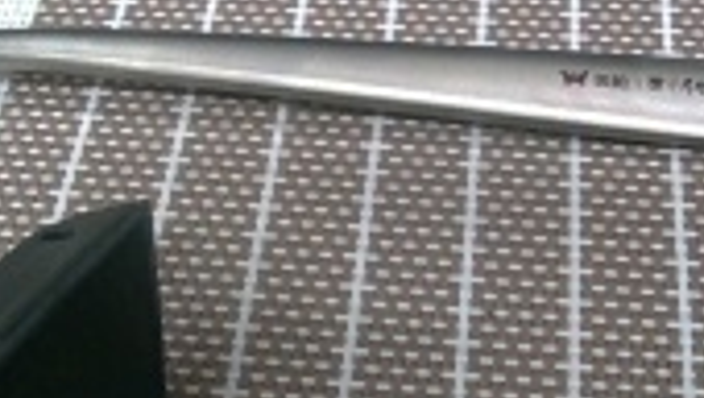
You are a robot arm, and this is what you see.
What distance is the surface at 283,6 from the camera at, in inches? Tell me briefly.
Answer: 5.0 inches.
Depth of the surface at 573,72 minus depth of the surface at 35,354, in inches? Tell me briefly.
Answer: 1.8 inches, approximately.
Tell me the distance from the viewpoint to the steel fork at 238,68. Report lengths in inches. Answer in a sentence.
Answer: The camera is 4.6 inches from the steel fork at 238,68.
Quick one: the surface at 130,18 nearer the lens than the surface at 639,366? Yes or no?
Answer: no
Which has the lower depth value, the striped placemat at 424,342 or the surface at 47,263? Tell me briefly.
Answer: Going with the surface at 47,263.
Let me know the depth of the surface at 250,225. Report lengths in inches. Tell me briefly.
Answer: About 4.4 inches.
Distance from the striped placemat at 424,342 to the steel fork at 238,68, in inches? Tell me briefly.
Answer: Close to 1.7 inches.
